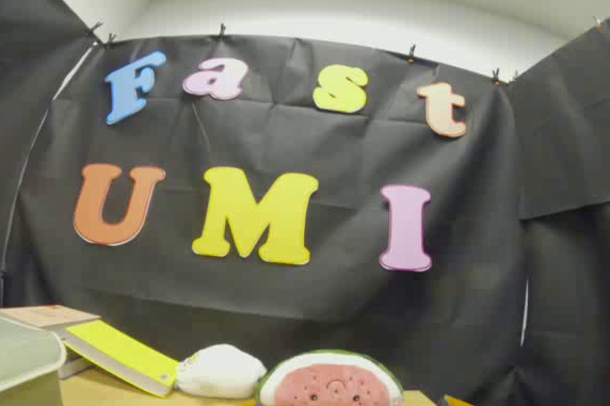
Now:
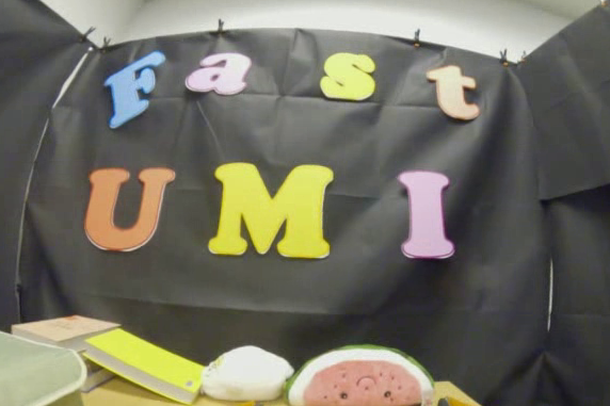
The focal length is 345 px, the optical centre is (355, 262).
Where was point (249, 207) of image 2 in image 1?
[234, 210]
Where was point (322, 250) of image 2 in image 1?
[302, 257]
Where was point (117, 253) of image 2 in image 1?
[103, 247]
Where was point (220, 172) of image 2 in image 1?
[209, 174]
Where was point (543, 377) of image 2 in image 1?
[514, 391]
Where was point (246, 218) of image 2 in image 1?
[231, 222]
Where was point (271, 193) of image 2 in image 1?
[257, 198]
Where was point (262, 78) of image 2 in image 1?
[258, 85]
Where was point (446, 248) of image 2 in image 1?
[423, 262]
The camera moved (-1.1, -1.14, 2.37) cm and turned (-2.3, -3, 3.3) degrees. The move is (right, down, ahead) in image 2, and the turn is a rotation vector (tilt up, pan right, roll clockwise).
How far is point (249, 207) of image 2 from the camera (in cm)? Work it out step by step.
In image 1: (234, 210)
Lens distortion: too large to triangulate
Depth ≈ 95.9 cm
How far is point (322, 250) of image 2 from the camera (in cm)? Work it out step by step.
In image 1: (302, 257)
Lens distortion: small
With the camera's turn undone = (302, 257) rotated by (2.3, 3, -3.3) degrees = (320, 246)
Disparity in y = 246 - 250 = -4 px, too small to triangulate
Depth ≈ 97.1 cm
